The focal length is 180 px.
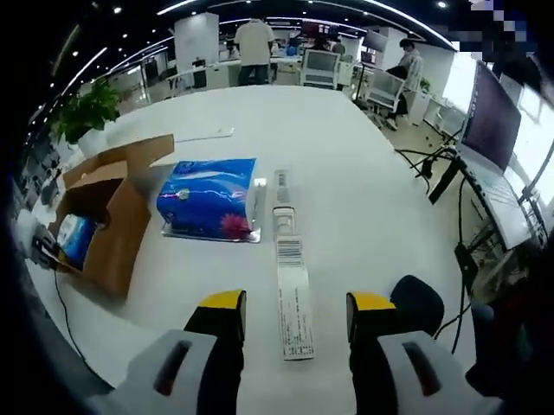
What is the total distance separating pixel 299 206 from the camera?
28.0cm

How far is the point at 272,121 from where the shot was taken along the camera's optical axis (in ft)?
1.548

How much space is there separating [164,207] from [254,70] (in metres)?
2.770

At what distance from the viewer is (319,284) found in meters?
0.205

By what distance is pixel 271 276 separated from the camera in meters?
0.209

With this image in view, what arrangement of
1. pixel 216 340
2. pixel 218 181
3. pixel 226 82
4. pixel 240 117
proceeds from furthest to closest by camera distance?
pixel 226 82 > pixel 240 117 > pixel 218 181 > pixel 216 340

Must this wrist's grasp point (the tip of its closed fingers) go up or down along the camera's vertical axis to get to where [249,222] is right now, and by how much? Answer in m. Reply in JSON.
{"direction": "up", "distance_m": 0.041}

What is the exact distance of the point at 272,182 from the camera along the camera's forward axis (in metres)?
0.308

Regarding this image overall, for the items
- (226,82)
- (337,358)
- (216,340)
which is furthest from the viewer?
(226,82)

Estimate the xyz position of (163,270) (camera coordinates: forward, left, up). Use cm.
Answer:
(19.4, 17.4, -8.0)

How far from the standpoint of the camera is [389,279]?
0.209 m

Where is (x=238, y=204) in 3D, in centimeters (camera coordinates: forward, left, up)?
(20.5, 6.1, 0.8)

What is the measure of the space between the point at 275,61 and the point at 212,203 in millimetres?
3045

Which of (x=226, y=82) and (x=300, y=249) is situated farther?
(x=226, y=82)

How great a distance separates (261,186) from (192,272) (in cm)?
17.4

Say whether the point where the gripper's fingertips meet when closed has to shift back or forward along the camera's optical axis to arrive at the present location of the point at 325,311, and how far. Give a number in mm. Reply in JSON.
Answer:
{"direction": "forward", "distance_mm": 56}

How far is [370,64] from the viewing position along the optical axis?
2.178 meters

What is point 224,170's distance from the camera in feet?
0.753

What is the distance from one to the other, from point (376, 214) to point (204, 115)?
59.7cm

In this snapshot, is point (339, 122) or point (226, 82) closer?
point (339, 122)

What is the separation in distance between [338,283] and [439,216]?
10.82 inches

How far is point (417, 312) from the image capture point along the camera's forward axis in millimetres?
164

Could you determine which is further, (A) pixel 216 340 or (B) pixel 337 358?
(B) pixel 337 358

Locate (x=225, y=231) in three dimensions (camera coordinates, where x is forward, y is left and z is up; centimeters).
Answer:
(23.1, 8.7, -2.7)

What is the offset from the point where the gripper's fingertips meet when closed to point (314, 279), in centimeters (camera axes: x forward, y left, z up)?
(8.1, -1.7, -2.7)

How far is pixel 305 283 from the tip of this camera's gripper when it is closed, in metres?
0.019

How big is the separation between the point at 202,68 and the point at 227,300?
3.513m
